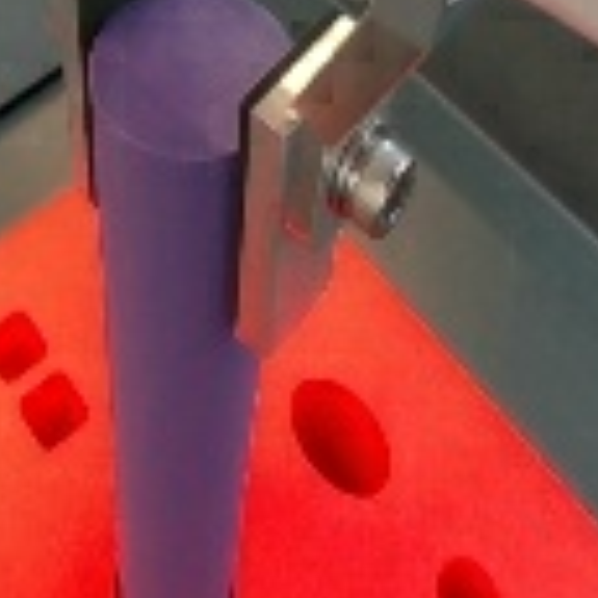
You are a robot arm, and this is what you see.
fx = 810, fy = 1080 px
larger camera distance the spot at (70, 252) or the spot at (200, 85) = spot at (70, 252)
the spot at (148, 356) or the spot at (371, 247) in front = spot at (148, 356)
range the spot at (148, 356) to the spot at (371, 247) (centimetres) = 24.1
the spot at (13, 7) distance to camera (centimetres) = 38.4
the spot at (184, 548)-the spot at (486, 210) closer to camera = spot at (184, 548)
